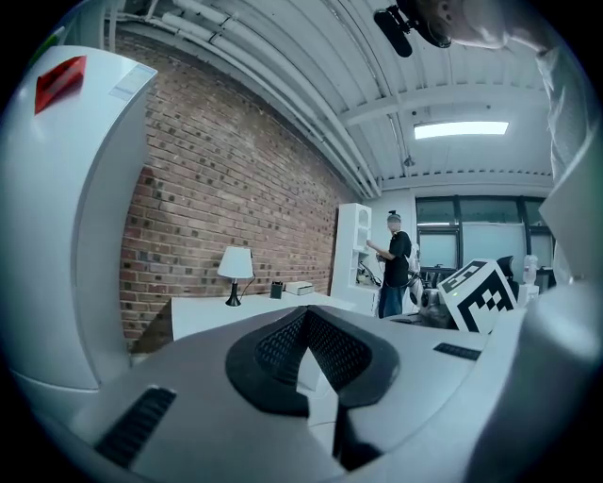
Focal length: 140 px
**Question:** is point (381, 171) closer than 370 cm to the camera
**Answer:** yes

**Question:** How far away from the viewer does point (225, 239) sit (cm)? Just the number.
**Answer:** 91.6

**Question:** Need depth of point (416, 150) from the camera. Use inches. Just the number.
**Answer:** 69.2

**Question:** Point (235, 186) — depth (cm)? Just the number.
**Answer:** 95.3

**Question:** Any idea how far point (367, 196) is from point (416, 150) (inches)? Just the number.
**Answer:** 53.6

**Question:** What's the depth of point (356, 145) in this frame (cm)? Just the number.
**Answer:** 200.3

